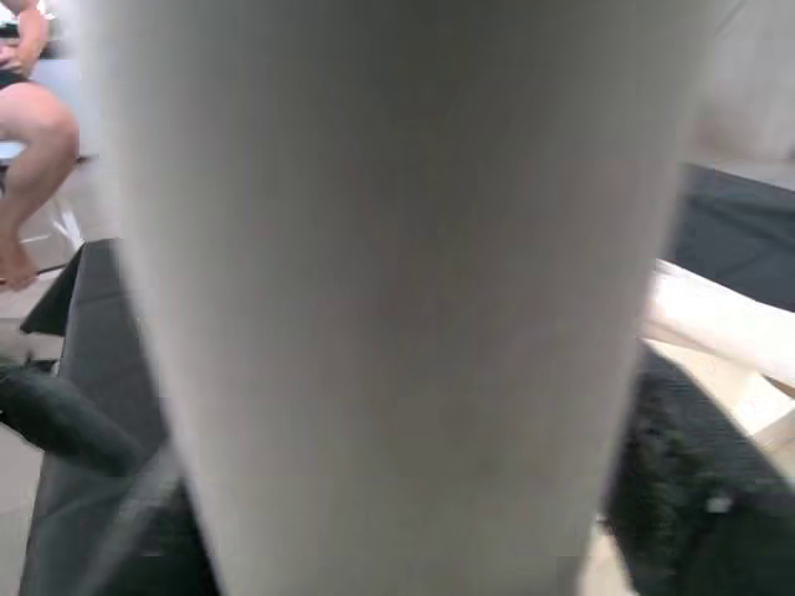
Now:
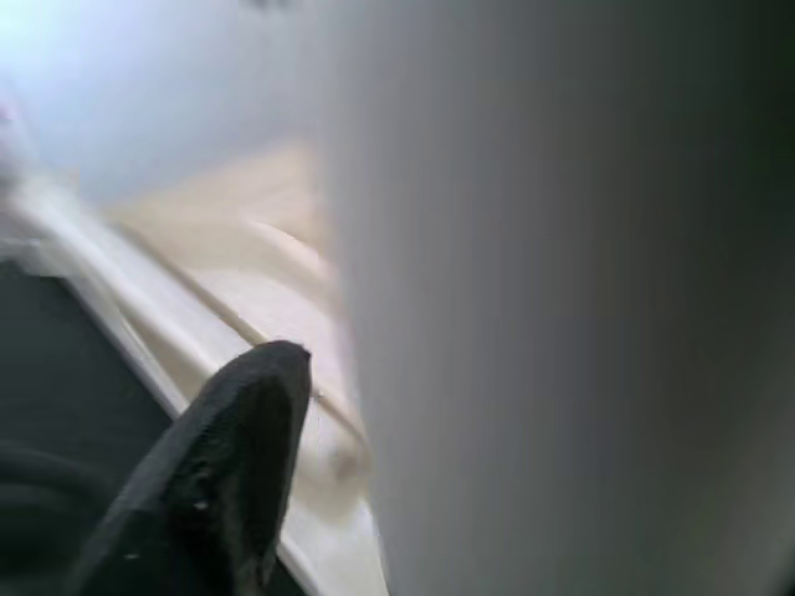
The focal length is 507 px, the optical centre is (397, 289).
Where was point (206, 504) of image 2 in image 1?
on the gripper
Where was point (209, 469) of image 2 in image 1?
on the gripper
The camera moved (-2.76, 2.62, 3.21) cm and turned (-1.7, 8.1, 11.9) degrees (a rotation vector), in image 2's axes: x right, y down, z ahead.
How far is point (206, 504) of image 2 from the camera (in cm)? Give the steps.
Same point in image 1: it moves with the camera, so can't triangulate
Depth by eye ≈ 6.5 cm
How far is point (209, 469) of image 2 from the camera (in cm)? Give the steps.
Same point in image 1: it moves with the camera, so can't triangulate
Depth by eye ≈ 6.6 cm
